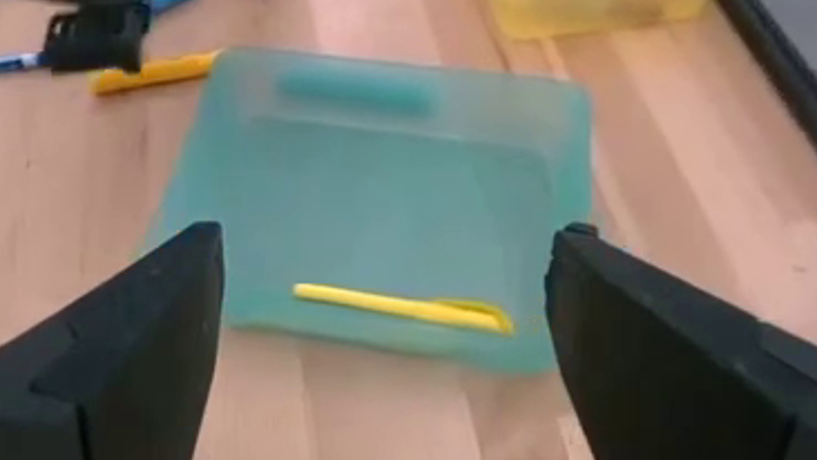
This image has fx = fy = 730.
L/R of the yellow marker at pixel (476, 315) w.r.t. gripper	Right
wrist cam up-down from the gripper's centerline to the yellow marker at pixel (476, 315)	201 mm down
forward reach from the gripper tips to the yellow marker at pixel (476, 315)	287 mm
